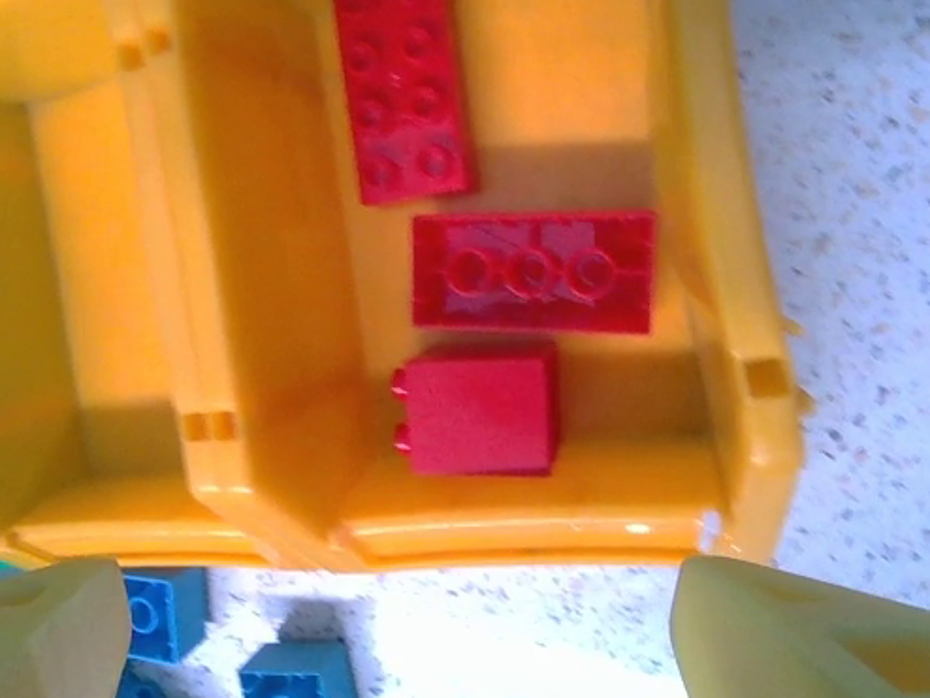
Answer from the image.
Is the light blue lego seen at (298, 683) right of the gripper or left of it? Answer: To bring the tool in line with the light blue lego seen at (298, 683), nudge it left.
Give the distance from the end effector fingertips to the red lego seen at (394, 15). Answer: Measured at the fingertips, my distance to the red lego seen at (394, 15) is 162 millimetres.
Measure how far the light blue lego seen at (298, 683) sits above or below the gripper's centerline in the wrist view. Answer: In the gripper frame, the vertical correction needed to align with the light blue lego seen at (298, 683) is 146 millimetres down.
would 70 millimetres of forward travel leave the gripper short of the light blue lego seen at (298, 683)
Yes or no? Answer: Yes
